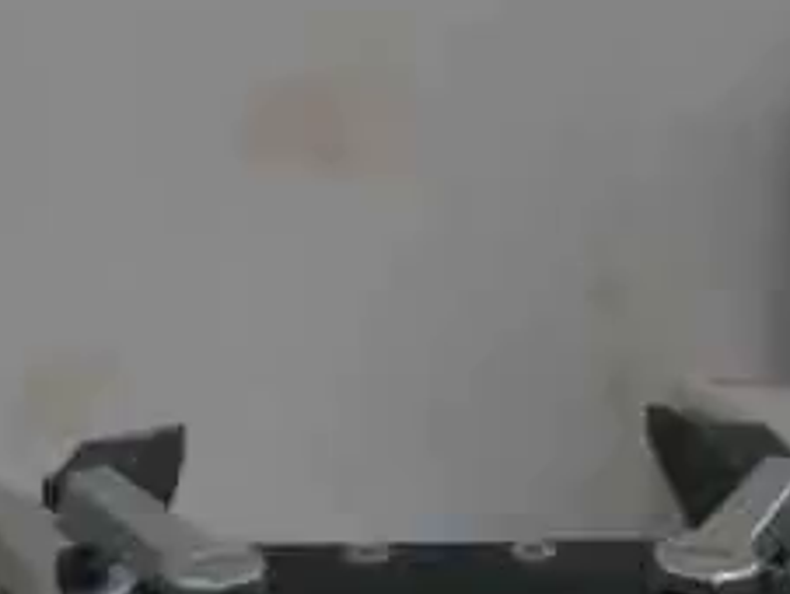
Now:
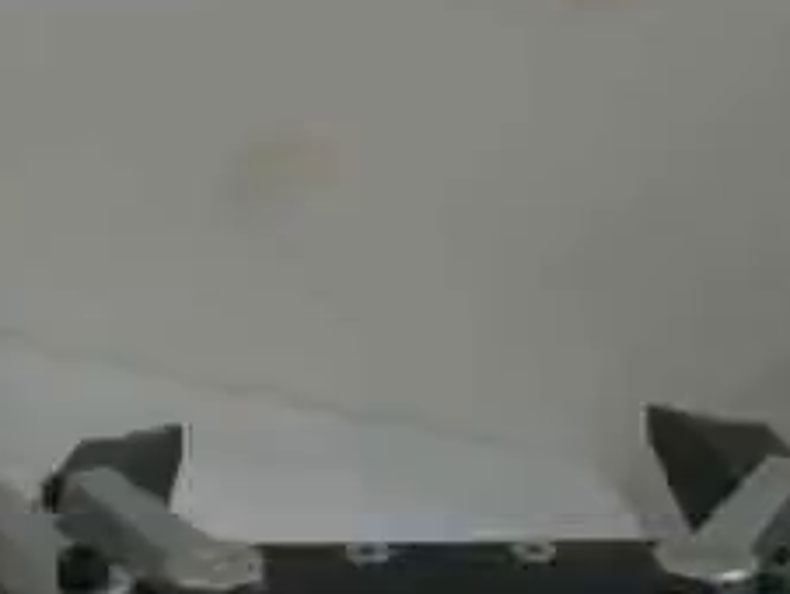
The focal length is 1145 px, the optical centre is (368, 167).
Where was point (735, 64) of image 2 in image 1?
[478, 193]
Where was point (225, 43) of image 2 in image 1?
out of view
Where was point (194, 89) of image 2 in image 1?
out of view
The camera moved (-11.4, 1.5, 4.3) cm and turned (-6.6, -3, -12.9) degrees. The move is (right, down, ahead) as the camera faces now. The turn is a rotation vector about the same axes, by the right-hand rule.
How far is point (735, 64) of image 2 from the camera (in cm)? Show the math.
Match in image 1: (478, 193)
Lens distortion: small
Without the rotation = (478, 193) rotated by (6.6, 3, 12.9) degrees = (545, 93)
Parallax in x = 545 - 735 = -190 px
Pixels from centre = 545 - 368 = 177 px
Depth = (focal length * move right - pixels from centre * move ahead) / parallax = (1145 * (-11.4) - 177 * 4.3) / (-190) = (-13053 - 761.1) / (-190) = -13814.1 / (-190) = 72.7 cm
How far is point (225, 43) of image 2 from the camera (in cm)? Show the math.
Match in image 1: out of view, so can't triangulate
Depth: about 67.9 cm
